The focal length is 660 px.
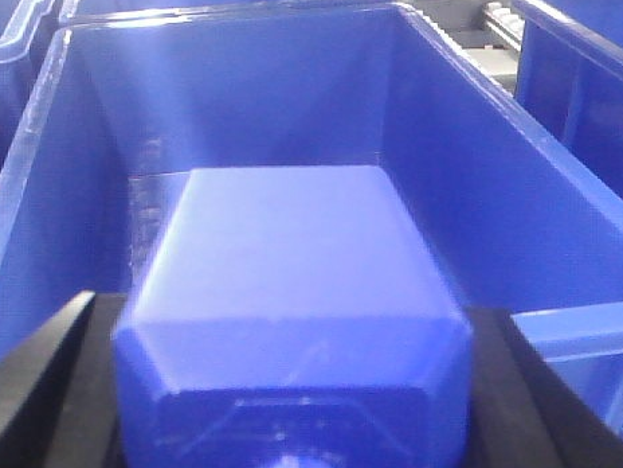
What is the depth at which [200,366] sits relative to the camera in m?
0.072

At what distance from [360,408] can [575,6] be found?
0.733 m

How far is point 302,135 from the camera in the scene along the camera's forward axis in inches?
28.62

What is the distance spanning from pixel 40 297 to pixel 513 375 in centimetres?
37.1

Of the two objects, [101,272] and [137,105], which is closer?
[101,272]

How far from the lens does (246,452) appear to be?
0.245 ft

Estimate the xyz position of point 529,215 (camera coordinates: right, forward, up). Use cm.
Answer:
(14.5, 45.3, 1.2)

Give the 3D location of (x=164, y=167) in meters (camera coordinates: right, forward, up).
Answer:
(-0.162, 0.719, 0.073)

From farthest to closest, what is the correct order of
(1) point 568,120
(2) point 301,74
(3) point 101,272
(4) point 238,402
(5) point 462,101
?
(2) point 301,74 → (1) point 568,120 → (3) point 101,272 → (5) point 462,101 → (4) point 238,402

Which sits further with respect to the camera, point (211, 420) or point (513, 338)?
point (513, 338)

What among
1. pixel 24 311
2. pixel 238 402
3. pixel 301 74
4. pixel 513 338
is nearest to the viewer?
pixel 238 402

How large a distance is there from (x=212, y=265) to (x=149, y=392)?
0.021m

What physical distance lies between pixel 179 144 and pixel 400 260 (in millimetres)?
646

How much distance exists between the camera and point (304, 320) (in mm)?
78

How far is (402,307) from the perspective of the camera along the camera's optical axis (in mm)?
81

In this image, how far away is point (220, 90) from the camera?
0.684 meters

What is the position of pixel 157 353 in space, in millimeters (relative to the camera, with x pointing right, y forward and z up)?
(-17, 74, -13)

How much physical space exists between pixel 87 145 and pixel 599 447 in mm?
579

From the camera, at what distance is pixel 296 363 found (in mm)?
73

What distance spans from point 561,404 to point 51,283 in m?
0.403

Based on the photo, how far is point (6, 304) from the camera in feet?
1.133

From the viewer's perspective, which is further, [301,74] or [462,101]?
[301,74]

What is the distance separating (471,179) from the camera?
1.754 feet
